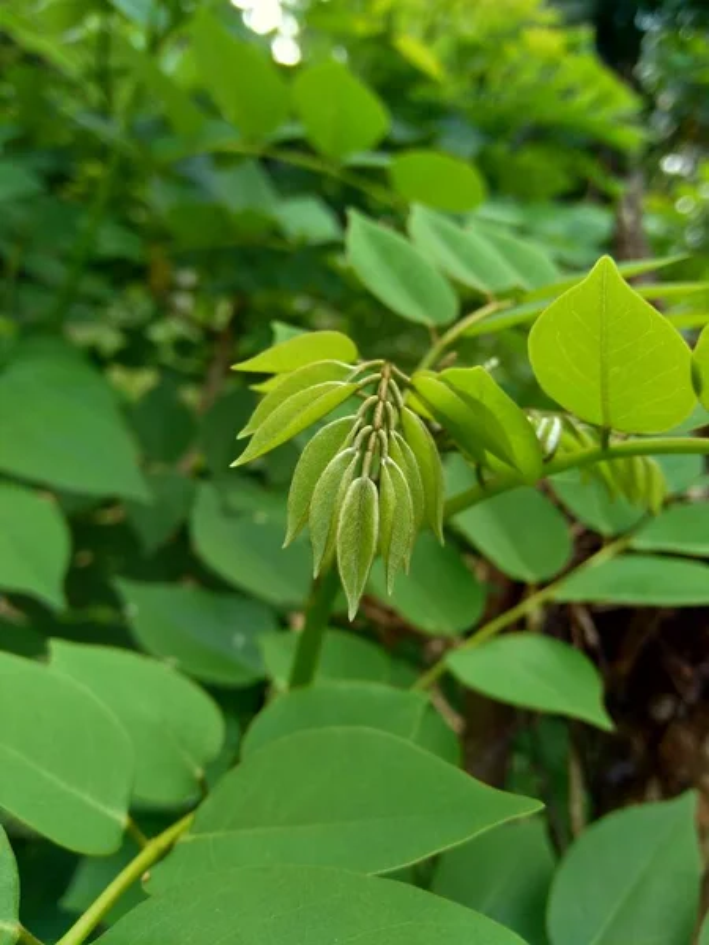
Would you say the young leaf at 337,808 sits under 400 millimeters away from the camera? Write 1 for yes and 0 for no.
1
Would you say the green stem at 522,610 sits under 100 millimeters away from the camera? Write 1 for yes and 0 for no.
0
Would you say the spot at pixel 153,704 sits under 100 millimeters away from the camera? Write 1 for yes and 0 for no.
0
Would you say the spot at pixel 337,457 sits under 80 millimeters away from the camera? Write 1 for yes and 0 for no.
0
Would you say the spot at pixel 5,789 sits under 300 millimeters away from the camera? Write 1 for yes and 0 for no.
1
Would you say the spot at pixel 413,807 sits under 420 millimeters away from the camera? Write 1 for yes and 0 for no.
1
